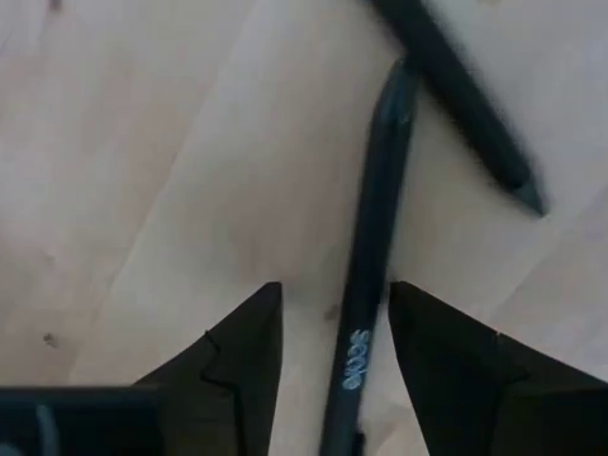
Query: What distance is the black pen at pixel (365,291) from the camera at? Answer in a sentence.
Result: Along the camera's viewing axis, the black pen at pixel (365,291) is 10.1 cm out.
Query: Estimate the distance from the camera to the surface at (269,77). Answer in a sentence.
Result: Relative to the camera, the surface at (269,77) sits at a depth of 9.1 cm.
Query: What's the distance from my viewpoint to the surface at (521,165)? Answer in a sentence.
Result: In camera coordinates, the surface at (521,165) has a depth of 9.3 cm.
Query: Could you work out the distance between the black pen at pixel (365,291) and the surface at (105,365)? Answer in a sentence.
Result: The black pen at pixel (365,291) and the surface at (105,365) are 7.7 cm apart.
